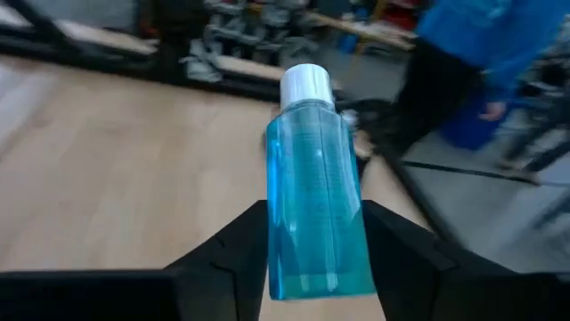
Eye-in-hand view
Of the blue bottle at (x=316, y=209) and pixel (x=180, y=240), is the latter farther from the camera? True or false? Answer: true
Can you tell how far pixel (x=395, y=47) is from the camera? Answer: about 217.3 centimeters
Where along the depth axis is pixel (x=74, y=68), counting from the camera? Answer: about 43.7 centimeters
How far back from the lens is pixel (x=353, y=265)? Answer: about 9.1 centimeters
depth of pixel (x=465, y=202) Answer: about 217.5 centimeters
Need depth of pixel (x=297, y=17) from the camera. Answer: about 203.4 centimeters
